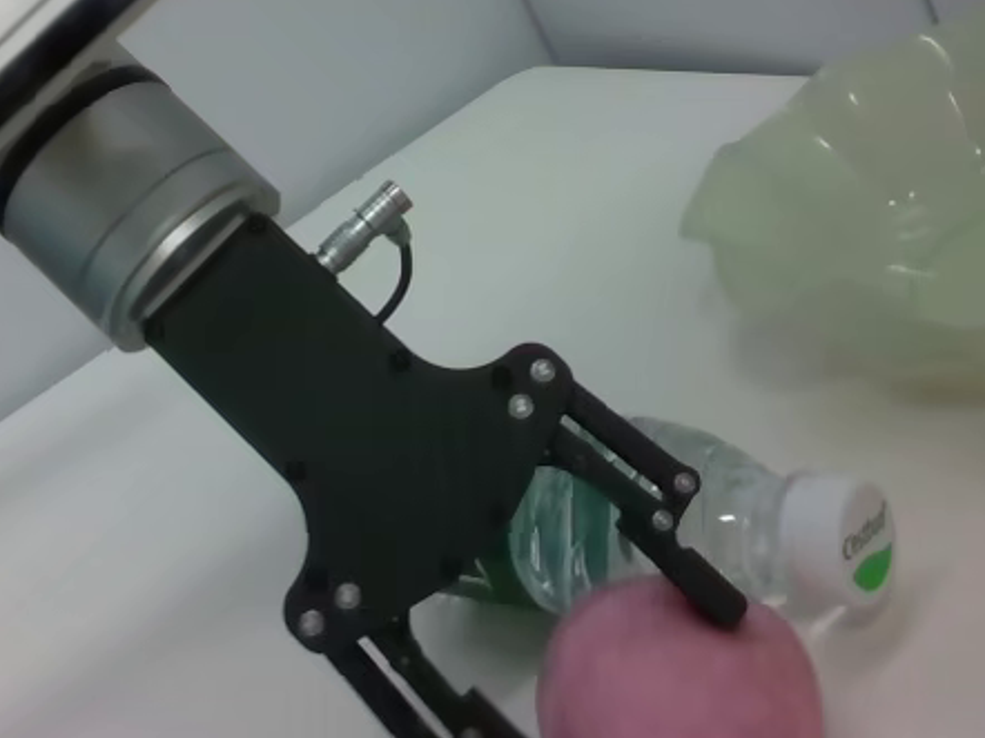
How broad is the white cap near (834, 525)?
1.1 inches
